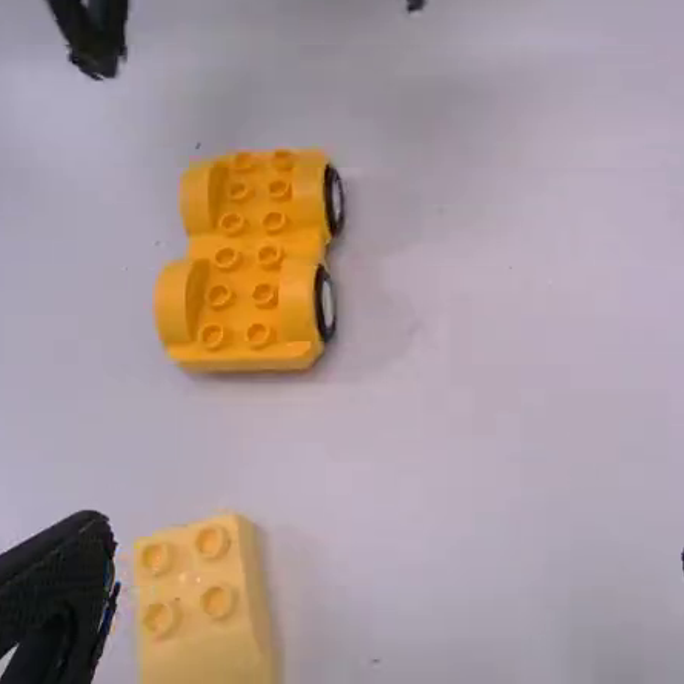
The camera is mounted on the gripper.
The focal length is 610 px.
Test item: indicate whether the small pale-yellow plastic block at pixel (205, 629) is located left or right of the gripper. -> Hmm, left.
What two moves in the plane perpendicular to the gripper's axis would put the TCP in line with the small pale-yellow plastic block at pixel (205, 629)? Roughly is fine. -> You'd move 54 mm left and 73 mm down.
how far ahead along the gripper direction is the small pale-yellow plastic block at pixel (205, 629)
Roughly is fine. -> That'd be 39 mm.
